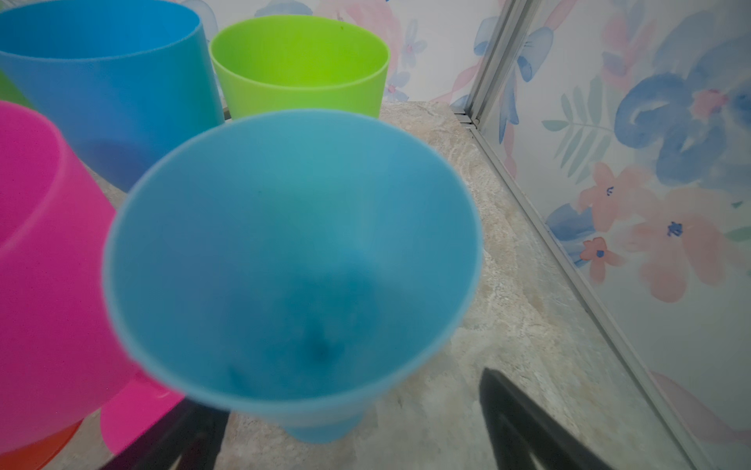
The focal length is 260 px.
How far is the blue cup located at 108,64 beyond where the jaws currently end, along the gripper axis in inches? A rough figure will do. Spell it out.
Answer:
Two inches.
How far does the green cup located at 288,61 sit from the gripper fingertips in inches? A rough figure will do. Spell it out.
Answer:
Six inches.
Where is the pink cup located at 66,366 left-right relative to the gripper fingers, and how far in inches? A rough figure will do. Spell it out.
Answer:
Left by three inches.
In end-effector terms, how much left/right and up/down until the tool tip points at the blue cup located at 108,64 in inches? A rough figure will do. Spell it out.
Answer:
Left by four inches; up by four inches.
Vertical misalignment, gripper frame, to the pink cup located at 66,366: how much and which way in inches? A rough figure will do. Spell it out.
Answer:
Up by one inch.
